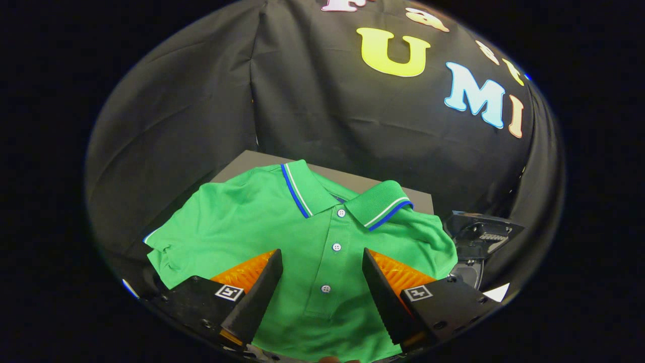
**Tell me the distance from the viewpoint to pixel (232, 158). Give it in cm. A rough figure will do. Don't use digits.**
sixty-five centimetres

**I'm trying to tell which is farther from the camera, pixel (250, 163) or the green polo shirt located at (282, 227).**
pixel (250, 163)

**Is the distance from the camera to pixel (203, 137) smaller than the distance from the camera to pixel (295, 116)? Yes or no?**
yes

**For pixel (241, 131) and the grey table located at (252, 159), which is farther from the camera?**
pixel (241, 131)

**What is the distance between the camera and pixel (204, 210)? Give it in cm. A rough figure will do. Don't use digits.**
seventeen centimetres

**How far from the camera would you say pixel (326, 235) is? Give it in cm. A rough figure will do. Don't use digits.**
eighteen centimetres

